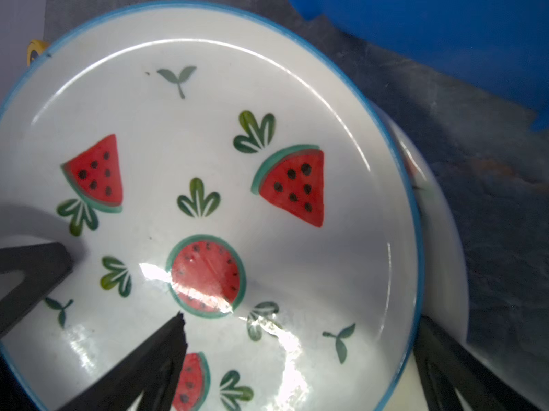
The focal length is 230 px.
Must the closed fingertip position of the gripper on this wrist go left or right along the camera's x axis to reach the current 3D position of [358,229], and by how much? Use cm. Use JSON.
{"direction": "right", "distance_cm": 2.6}

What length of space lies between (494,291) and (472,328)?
0.019m

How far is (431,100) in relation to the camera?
0.094 meters

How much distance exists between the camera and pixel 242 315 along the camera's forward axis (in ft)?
0.378

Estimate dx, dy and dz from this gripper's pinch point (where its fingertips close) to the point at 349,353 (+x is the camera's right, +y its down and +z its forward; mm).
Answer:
(23, 13, 4)

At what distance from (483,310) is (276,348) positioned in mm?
93

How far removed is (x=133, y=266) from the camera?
0.128 m

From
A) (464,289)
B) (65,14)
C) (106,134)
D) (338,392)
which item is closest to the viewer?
(464,289)

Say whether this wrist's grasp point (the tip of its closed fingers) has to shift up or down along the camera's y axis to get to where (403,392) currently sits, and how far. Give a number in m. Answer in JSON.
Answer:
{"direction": "down", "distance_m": 0.023}

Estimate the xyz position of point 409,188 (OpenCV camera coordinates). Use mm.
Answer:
(50, -6, 81)

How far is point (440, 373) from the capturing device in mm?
77

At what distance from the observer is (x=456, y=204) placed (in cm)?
9.3

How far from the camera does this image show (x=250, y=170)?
107 millimetres

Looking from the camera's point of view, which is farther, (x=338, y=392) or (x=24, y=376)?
(x=24, y=376)

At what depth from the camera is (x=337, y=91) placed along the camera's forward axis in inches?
3.45

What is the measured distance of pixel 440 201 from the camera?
78 millimetres

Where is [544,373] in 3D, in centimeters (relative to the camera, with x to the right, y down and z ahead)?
(10.9, 6.4, 8.4)

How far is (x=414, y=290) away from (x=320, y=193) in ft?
0.165

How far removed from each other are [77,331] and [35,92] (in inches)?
4.47

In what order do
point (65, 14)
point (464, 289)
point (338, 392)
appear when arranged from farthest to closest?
point (65, 14)
point (338, 392)
point (464, 289)

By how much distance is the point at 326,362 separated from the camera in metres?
0.103

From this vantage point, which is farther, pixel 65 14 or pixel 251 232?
pixel 65 14

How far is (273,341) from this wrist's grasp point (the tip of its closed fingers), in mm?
22

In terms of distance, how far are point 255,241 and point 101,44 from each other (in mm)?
107

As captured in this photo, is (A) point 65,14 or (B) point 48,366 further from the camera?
(A) point 65,14

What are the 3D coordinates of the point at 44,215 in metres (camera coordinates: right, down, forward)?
(-0.116, 0.004, 0.132)

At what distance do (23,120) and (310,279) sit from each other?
0.158 m
